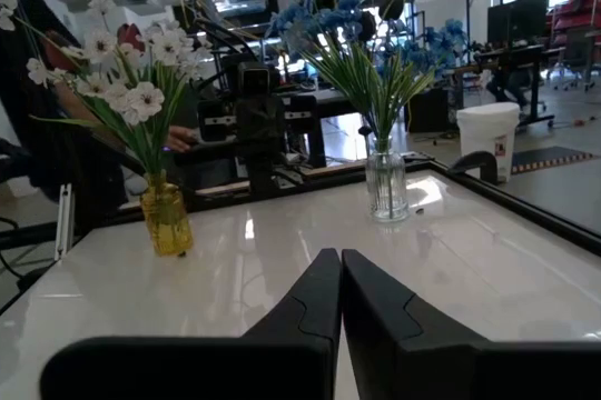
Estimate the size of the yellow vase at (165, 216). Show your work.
Physical span ≈ 12.6 cm
Edges: (155, 176), (175, 255)
Span in pixels = sqrt((175 - 155)^2 + (255 - 176)^2) = 81 px
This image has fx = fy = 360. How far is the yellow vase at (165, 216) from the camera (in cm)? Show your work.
Depth = focal length * physical span / span in pixels = 360 * 12.6 / 81 = 56.0 cm
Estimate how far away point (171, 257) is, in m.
0.562
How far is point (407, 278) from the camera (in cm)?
41.5
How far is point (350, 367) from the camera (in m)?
0.306
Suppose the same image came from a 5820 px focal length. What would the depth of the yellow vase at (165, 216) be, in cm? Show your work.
Depth = focal length * physical span / span in pixels = 5820 * 12.6 / 81 = 905.3 cm
